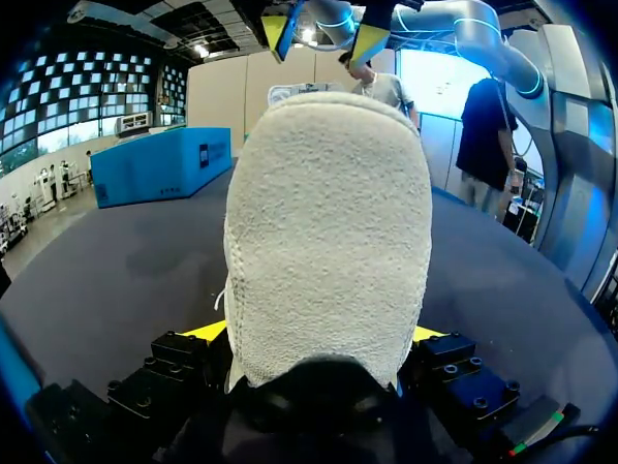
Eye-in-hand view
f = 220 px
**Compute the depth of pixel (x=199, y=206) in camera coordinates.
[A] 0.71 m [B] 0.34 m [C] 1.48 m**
[B]

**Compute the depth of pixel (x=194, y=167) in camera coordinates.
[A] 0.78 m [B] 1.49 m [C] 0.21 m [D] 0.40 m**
[D]

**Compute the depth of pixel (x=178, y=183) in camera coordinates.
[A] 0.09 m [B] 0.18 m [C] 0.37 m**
[C]

